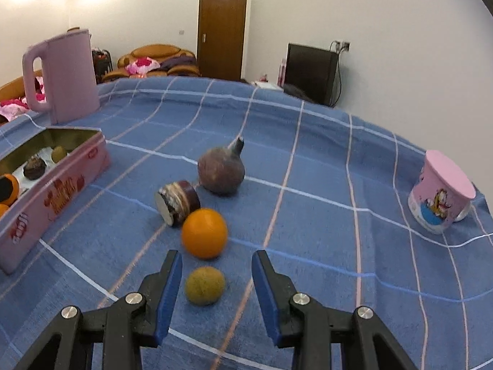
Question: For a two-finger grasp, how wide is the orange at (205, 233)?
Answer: Around 35 millimetres across.

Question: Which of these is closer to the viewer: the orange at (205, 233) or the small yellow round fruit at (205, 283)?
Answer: The closer one is the small yellow round fruit.

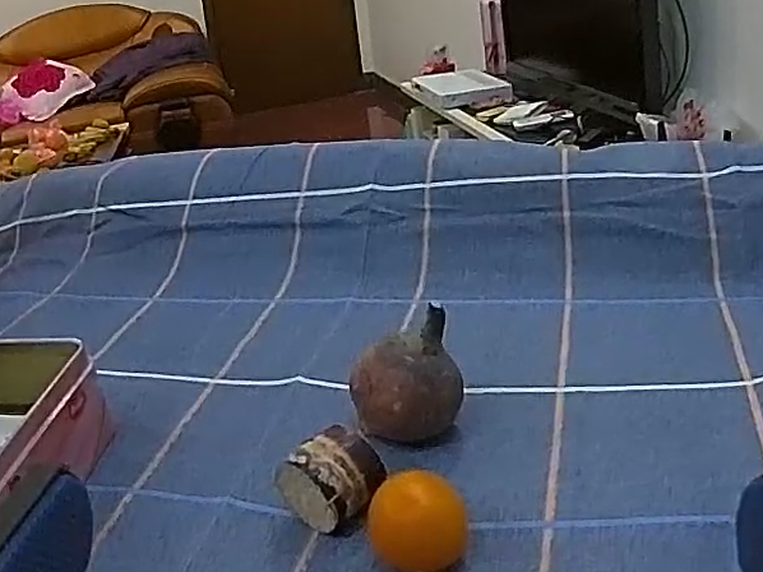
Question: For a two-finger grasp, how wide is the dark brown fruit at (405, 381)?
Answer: Around 47 millimetres across.

